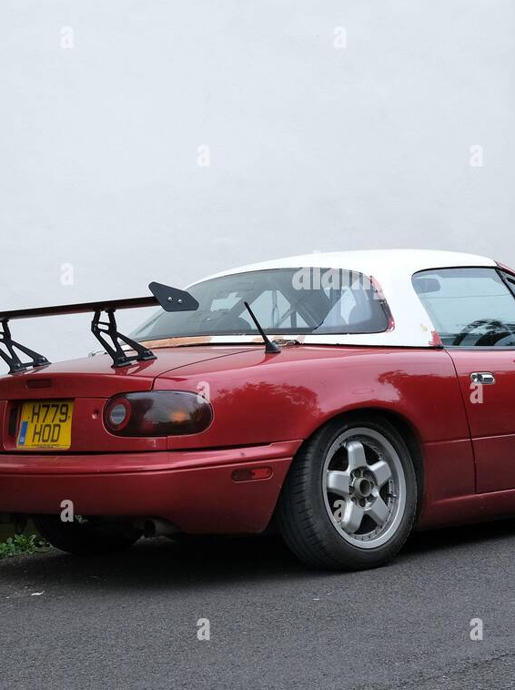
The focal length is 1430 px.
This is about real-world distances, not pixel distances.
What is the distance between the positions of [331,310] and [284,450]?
0.91 meters

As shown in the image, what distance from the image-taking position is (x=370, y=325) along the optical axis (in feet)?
20.4

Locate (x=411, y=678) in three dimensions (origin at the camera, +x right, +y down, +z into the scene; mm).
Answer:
(437, 945, 4043)

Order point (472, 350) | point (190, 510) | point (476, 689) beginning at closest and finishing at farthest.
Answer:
1. point (476, 689)
2. point (190, 510)
3. point (472, 350)

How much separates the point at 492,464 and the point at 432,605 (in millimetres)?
1339

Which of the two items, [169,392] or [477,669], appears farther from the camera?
[169,392]

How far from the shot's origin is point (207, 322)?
6269mm

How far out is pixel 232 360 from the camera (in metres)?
5.68

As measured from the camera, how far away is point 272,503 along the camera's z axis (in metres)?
5.56

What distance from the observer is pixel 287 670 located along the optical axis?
4.22 m

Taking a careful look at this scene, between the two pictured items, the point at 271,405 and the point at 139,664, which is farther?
the point at 271,405

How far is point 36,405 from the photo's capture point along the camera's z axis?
581 centimetres

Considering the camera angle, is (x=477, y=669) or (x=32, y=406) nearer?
(x=477, y=669)

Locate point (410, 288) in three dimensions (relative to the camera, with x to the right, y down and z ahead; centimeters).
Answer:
(69, -26, 642)

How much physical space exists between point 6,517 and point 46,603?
1.57 ft

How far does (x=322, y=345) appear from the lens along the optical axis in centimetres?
603

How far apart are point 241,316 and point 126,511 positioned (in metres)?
1.23

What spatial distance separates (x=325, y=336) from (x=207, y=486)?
40.6 inches

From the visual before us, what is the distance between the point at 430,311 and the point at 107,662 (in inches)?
102

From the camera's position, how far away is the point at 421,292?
6.49 metres

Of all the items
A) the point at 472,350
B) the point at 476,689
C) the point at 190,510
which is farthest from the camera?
the point at 472,350

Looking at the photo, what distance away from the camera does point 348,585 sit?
5484mm

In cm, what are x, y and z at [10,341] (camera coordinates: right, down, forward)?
(-103, -1, 605)
